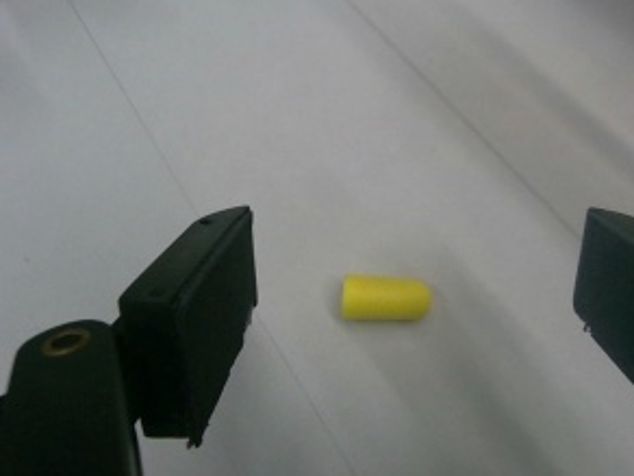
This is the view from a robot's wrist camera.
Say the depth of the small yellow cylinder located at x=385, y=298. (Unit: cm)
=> 12.9 cm
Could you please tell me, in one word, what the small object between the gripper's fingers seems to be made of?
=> Foam
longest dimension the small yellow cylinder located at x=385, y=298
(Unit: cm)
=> 2.5 cm
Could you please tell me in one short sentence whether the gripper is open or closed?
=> The gripper is open.
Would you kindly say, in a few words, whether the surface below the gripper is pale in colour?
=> Yes, it is pale.
